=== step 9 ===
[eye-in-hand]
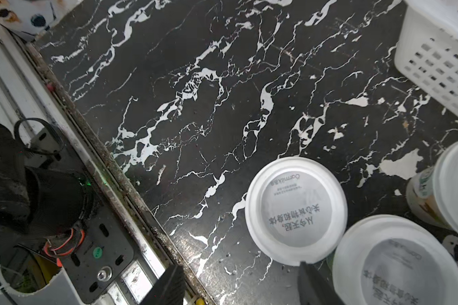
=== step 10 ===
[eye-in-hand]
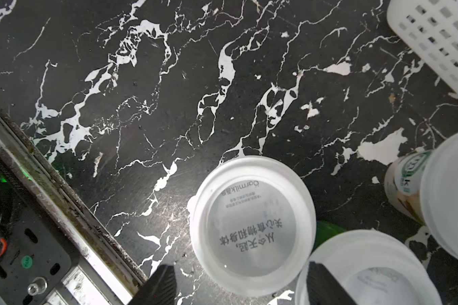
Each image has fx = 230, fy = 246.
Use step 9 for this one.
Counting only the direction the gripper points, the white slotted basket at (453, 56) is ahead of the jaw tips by 12 centimeters.
